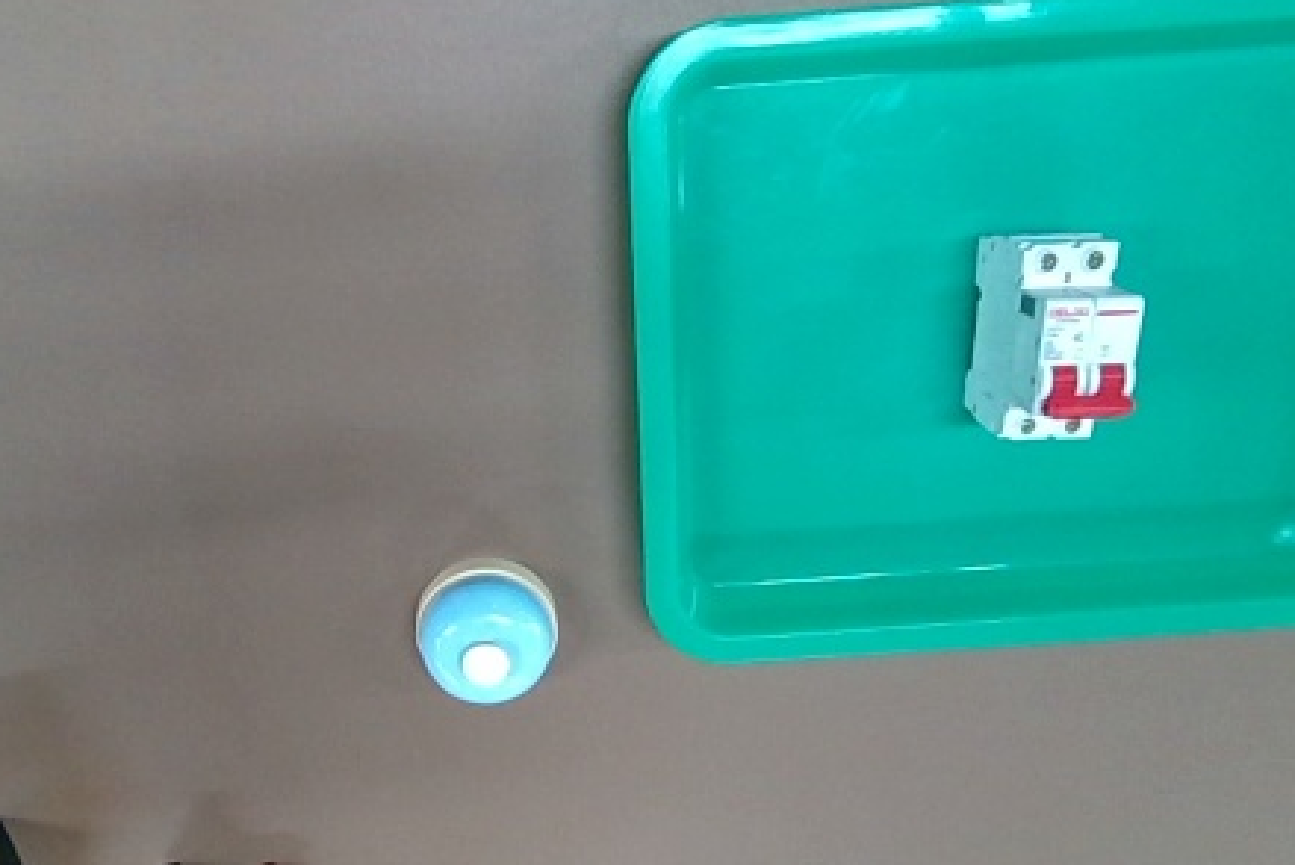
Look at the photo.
Does dragging the white rectangular circuit breaker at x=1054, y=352 rightward take it away from the middle of the image? Yes
Should the camera swing left or right to bring the white rectangular circuit breaker toward the centre of the view? Right
